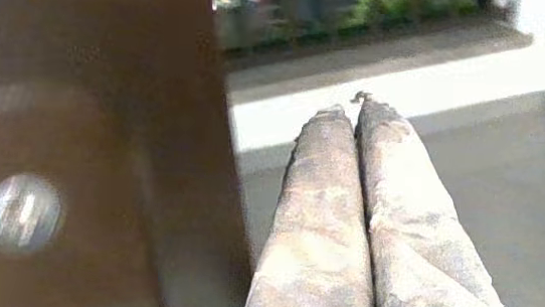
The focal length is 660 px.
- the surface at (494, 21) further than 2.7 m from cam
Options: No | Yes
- No
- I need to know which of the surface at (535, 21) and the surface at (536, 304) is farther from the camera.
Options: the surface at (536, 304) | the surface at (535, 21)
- the surface at (535, 21)
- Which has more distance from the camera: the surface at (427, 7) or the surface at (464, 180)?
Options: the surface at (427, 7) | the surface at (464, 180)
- the surface at (427, 7)
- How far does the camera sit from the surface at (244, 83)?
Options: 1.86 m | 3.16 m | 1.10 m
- 1.86 m
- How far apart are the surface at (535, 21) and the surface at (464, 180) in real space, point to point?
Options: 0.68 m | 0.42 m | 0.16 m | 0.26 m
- 0.68 m
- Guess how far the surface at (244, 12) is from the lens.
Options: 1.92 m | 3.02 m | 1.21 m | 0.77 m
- 1.92 m
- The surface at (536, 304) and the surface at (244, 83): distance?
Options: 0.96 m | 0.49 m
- 0.96 m
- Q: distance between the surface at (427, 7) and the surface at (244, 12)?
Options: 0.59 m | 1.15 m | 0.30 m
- 0.59 m
